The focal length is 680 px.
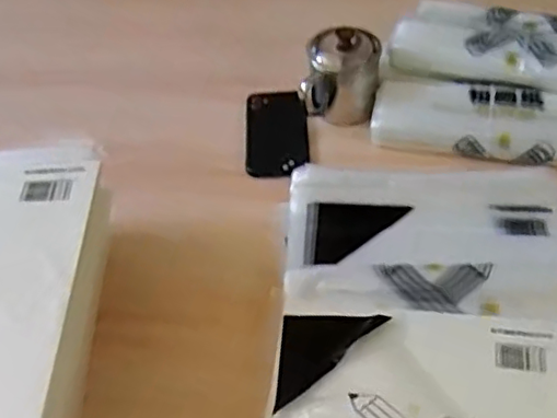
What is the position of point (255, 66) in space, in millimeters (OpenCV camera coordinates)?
(-32, -198, 940)

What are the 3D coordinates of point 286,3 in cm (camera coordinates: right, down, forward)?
(1.2, -31.6, 104.0)

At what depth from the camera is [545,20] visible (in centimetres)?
84.1

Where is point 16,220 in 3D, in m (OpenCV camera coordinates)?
(-0.224, 0.010, 0.591)

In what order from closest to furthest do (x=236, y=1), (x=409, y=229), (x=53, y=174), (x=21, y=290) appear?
(x=21, y=290) → (x=53, y=174) → (x=409, y=229) → (x=236, y=1)

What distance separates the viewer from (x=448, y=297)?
64.6 cm

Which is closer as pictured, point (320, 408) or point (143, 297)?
point (320, 408)

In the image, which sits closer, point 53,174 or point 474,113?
point 53,174

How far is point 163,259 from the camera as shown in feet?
2.51

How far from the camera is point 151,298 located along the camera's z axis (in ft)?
2.47

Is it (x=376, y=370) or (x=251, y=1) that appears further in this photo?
(x=251, y=1)

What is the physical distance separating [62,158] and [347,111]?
0.35 metres

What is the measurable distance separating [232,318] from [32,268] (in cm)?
23.3

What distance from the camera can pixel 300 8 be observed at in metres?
1.03

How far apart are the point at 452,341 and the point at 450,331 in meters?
0.01

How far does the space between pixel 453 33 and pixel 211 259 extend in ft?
1.29

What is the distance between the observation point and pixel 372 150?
0.81 meters

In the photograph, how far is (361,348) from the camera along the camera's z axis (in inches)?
24.00

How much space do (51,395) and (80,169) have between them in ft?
0.73

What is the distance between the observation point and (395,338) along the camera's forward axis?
61.5 centimetres

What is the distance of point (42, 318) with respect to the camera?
0.52m

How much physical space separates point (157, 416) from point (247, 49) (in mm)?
536

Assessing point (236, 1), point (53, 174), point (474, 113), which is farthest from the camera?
point (236, 1)
